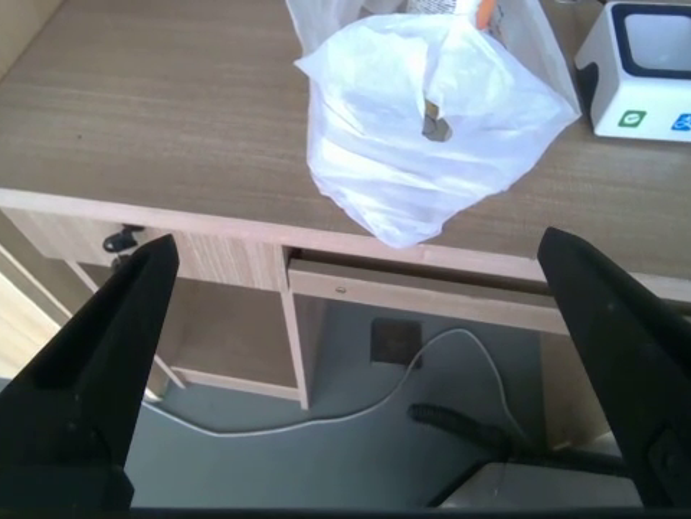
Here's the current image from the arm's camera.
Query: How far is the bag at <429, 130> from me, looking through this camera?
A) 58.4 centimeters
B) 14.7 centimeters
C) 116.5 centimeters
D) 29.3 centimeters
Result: D) 29.3 centimeters
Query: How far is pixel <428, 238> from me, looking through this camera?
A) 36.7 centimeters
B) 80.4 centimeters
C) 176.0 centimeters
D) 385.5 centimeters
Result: A) 36.7 centimeters
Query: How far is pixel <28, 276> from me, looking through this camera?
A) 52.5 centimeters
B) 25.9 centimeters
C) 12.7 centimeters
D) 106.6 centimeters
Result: A) 52.5 centimeters
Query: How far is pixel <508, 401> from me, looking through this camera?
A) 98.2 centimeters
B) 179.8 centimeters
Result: A) 98.2 centimeters
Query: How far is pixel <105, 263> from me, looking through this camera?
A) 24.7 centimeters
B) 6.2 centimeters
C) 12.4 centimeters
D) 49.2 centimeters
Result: D) 49.2 centimeters
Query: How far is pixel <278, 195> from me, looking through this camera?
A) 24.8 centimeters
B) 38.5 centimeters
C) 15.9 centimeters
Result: B) 38.5 centimeters
